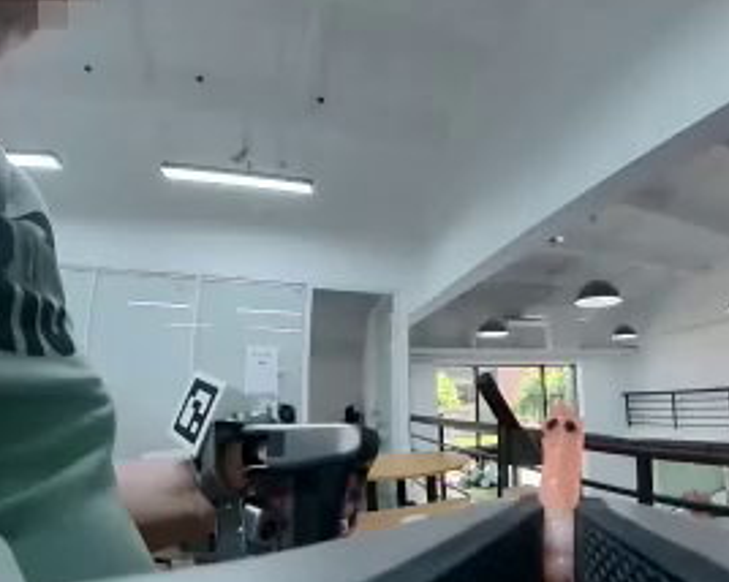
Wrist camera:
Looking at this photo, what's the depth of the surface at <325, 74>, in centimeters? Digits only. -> 346
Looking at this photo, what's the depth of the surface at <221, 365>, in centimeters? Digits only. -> 428
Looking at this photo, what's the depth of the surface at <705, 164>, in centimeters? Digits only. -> 339
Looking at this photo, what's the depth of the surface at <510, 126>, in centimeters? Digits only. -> 269
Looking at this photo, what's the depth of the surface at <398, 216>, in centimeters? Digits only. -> 490
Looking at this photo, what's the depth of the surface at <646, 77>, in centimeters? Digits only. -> 135
